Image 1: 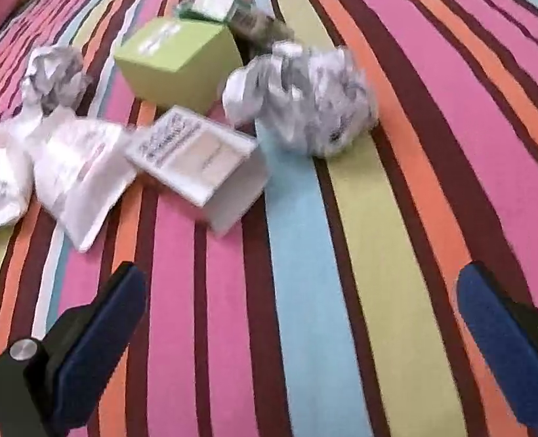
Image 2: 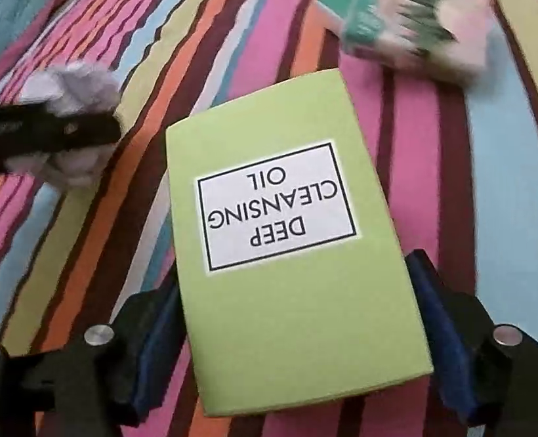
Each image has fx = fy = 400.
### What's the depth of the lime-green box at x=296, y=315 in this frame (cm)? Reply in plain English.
It's 9.2 cm away.

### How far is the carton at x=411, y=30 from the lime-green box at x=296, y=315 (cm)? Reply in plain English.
I'd say 14.6 cm.

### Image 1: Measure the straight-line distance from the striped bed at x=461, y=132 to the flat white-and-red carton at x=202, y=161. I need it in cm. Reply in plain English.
15.0 cm or so.

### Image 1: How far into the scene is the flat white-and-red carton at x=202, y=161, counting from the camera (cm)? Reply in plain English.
21.2 cm from the camera.

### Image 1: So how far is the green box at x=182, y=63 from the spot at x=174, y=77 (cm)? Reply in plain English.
1.1 cm or so.

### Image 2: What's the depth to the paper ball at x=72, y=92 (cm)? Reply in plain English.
That's 18.5 cm.

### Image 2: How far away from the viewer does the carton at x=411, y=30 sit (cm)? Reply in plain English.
About 16.6 cm.

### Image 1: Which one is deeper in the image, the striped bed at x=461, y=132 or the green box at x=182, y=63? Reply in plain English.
My answer is the green box.

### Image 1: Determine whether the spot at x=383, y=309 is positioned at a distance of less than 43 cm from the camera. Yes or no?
Yes.

